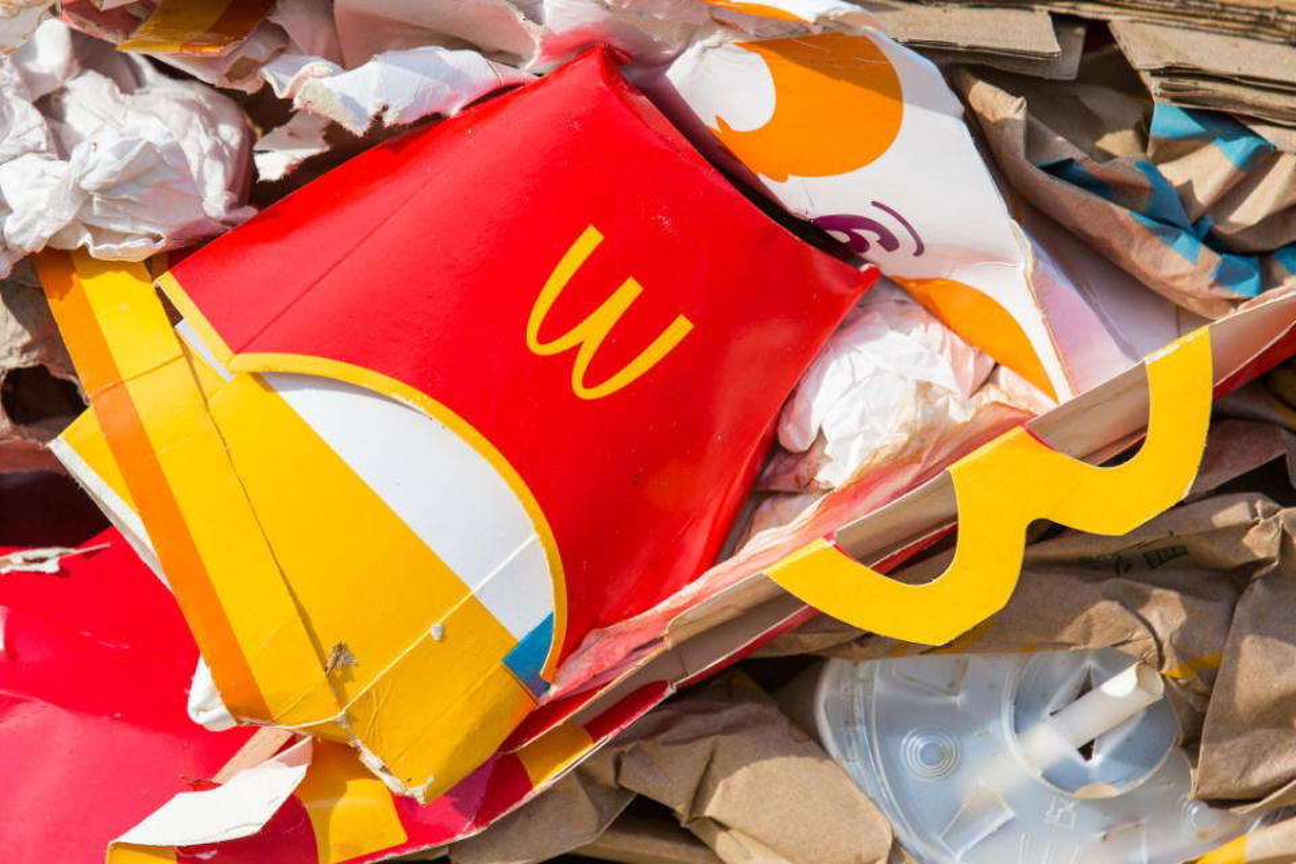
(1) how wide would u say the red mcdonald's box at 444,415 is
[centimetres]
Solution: Approximately 10.9 centimetres.
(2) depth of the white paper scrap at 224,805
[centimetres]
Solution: Approximately 41.4 centimetres.
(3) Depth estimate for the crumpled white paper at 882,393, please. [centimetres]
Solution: Approximately 42.5 centimetres.
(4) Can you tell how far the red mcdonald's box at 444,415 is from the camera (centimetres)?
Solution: Approximately 39.4 centimetres.
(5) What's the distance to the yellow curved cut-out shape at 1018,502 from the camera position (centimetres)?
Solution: Approximately 39.9 centimetres.
